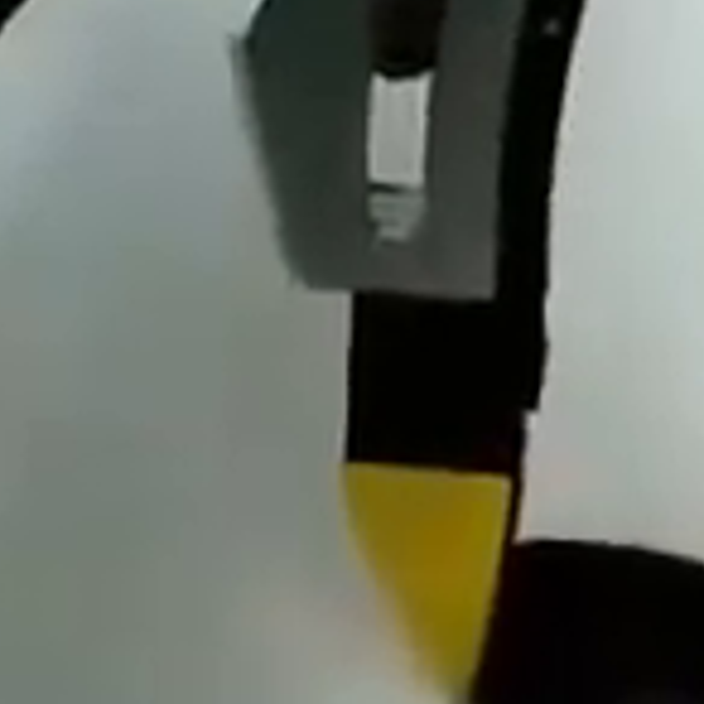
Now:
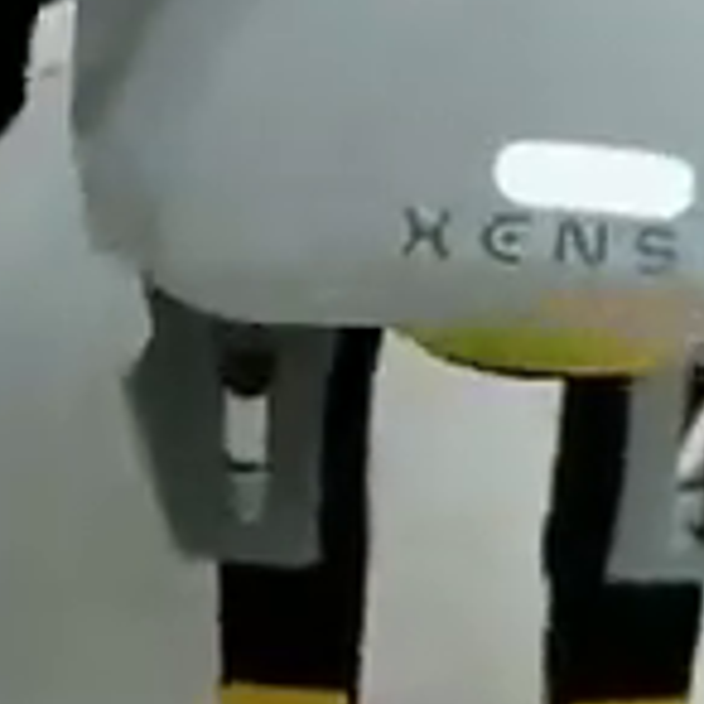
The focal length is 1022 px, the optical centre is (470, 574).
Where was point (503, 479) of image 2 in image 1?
[666, 291]
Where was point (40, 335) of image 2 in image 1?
[123, 136]
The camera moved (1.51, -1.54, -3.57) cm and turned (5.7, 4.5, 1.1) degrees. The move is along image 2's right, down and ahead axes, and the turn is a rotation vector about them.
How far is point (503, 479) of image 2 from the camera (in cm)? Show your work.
Same point in image 1: (666, 291)
Lens distortion: too large to triangulate
Depth by eye: about 24.4 cm
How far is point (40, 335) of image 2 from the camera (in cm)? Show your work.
Same point in image 1: (123, 136)
Lens distortion: too large to triangulate
Depth by eye: about 25.2 cm
